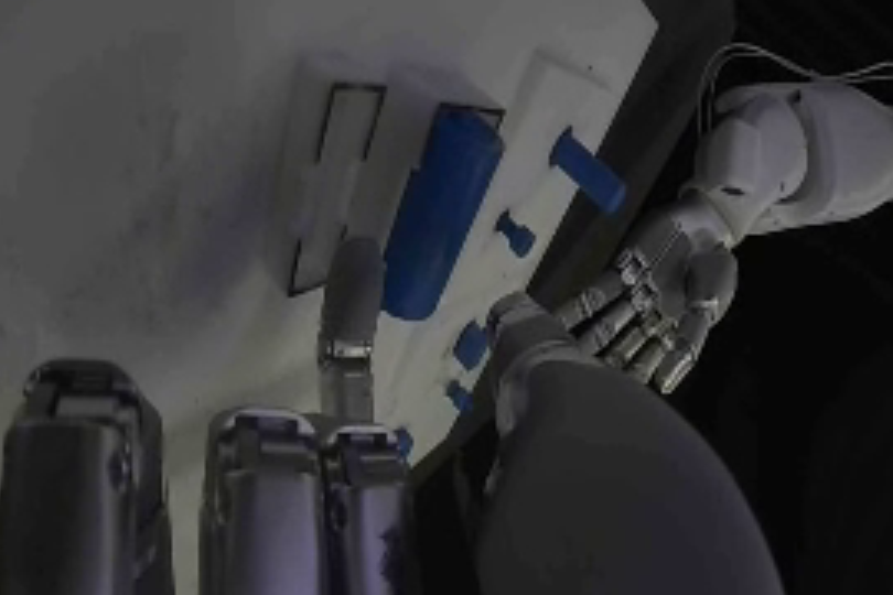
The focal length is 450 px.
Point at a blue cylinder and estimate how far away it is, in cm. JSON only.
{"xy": [461, 153], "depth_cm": 12.6}
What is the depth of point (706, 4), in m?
0.316
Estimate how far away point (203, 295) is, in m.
0.121
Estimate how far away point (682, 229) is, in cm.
35.8
